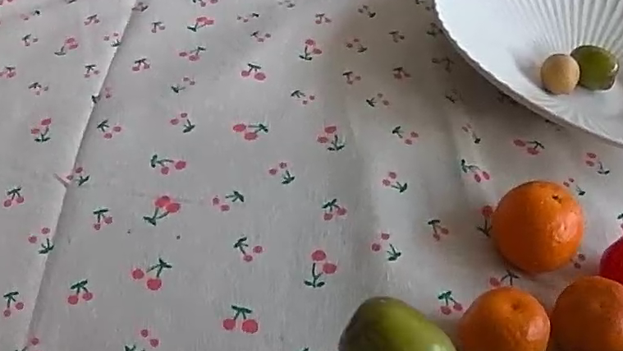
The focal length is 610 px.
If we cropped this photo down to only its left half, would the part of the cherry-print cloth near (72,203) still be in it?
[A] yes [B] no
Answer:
[A]
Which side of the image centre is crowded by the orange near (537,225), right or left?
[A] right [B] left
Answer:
[A]
